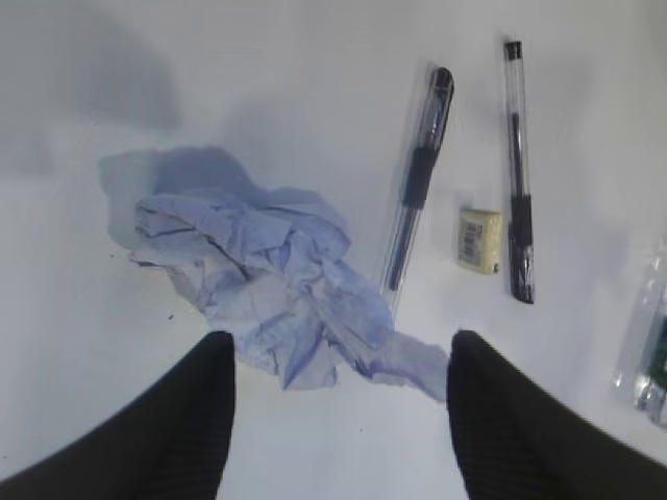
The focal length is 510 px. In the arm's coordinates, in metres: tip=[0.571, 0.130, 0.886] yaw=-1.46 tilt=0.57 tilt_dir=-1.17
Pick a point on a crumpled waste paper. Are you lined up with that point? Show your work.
Crumpled waste paper: pixel (262, 270)
Where the gripper would land: (228, 279)
Offset right in the picture ≈ 0.011 m
Offset up in the picture ≈ 0.003 m
Picture right, in the arm's axes = (cos(yaw), sin(yaw)) = (cos(-1.46), sin(-1.46)) = (0.111, -0.994)
Picture up, in the arm's axes = (-sin(yaw), cos(yaw)) = (0.994, 0.111)
Move = offset right × picture right + offset up × picture up = 0.011 × (0.111, -0.994) + 0.003 × (0.994, 0.111) = (0.004, -0.011) m
New position = tip + move = (0.571, 0.130) + (0.004, -0.011) = (0.575, 0.119) m
Length of the move = √(0.004² + (-0.011)²) = 0.012 m
Lined up (within 0.02 m)? 0.012 < 0.02, so yes
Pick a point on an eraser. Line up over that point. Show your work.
Eraser: pixel (478, 240)
Where the gripper would land: (228, 279)
Offset right in the picture ≈ 0.140 m
Offset up in the picture ≈ -0.002 m
Picture right, in the arm's axes = (cos(yaw), sin(yaw)) = (cos(-1.46), sin(-1.46)) = (0.111, -0.994)
Picture up, in the arm's axes = (-sin(yaw), cos(yaw)) = (0.994, 0.111)
Move = offset right × picture right + offset up × picture up = 0.140 × (0.111, -0.994) + (-0.002) × (0.994, 0.111) = (0.014, -0.139) m
New position = tip + move = (0.571, 0.130) + (0.014, -0.139) = (0.585, -0.009) m
Length of the move = √(0.014² + (-0.139)²) = 0.140 m
Lined up before moving (within 0.02 m)? 0.140 ≥ 0.02, so no
